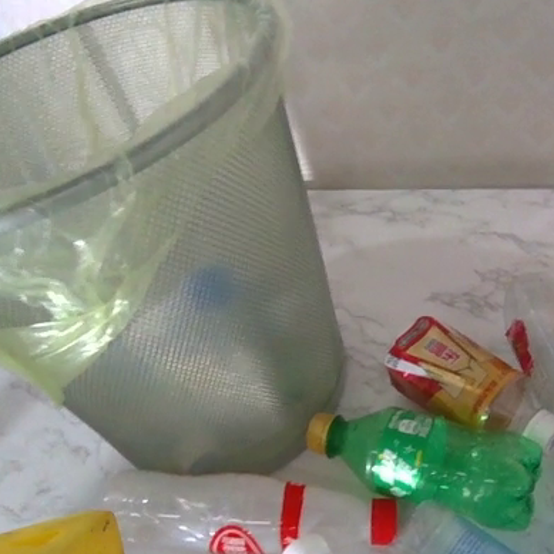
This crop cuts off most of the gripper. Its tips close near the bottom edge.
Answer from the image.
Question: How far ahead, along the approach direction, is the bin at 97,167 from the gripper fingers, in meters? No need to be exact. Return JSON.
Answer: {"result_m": 0.16}

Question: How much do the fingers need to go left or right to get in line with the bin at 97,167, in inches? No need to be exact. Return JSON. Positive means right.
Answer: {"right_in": -4}

